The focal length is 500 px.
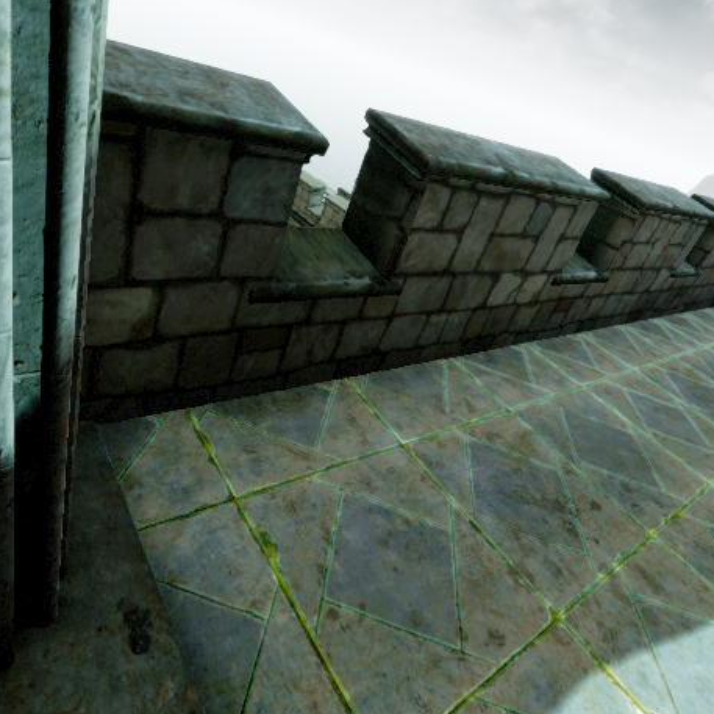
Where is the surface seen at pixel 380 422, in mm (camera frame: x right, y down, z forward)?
(153, 421, 3370)

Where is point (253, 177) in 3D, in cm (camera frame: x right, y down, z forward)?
(-48, -84, 225)

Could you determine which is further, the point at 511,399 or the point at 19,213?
the point at 511,399

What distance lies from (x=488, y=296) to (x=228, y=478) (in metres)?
2.65

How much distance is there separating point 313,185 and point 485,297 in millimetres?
15467

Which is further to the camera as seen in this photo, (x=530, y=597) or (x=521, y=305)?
(x=521, y=305)

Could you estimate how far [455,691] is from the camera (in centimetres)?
211

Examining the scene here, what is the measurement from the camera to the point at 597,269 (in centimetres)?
543

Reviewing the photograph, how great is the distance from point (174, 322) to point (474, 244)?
2.21 meters

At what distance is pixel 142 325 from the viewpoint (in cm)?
239

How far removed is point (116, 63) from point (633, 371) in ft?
18.2

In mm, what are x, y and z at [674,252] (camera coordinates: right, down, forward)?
(4002, -1348, 6340)

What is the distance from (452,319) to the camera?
13.4 feet

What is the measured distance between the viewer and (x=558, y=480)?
3.48m

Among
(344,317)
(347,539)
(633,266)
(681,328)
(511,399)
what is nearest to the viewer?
(347,539)

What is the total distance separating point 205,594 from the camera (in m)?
2.09

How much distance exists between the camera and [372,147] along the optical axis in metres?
3.24

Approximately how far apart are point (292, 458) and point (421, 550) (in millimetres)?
827

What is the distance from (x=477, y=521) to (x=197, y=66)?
111 inches

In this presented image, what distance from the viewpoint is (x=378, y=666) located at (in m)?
2.09

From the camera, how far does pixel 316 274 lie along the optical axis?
9.84ft

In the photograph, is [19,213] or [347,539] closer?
[19,213]

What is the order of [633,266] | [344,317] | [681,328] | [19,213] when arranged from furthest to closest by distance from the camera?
[681,328]
[633,266]
[344,317]
[19,213]
